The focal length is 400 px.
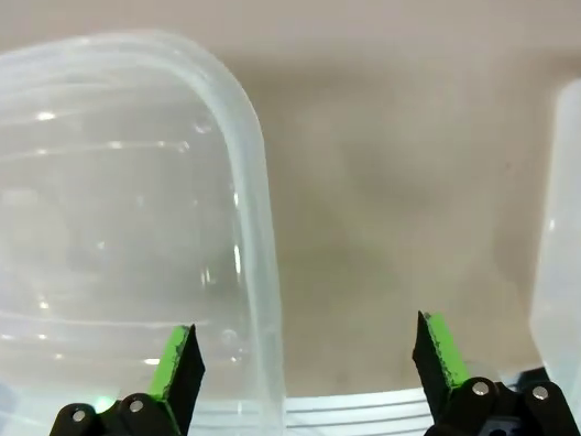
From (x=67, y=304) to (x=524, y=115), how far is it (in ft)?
0.967

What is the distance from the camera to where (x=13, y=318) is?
23.8cm

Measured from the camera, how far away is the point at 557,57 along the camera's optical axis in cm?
16.7

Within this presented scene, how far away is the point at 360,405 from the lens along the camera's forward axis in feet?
0.845

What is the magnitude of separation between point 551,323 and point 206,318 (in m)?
0.231

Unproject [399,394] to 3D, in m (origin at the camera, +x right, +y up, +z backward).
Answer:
(0.076, -0.122, -0.252)

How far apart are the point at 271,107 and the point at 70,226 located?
0.134m

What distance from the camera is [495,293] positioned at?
22.0 cm

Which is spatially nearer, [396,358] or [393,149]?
[393,149]

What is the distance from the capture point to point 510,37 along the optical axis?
166mm

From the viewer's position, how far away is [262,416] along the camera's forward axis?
26.3 cm

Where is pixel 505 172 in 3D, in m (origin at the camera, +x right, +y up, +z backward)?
(0.115, 0.026, -0.192)

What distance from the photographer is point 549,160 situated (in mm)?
188

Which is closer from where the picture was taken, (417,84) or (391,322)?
(417,84)

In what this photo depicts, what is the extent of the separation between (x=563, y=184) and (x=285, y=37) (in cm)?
17.2

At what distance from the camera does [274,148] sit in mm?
192

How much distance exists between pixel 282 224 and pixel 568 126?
0.556 feet

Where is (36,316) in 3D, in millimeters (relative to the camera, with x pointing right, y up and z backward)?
(-179, -67, -236)

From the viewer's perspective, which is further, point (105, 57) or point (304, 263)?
point (304, 263)

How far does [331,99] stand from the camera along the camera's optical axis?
18.3cm

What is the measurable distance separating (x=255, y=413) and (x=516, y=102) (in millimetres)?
258
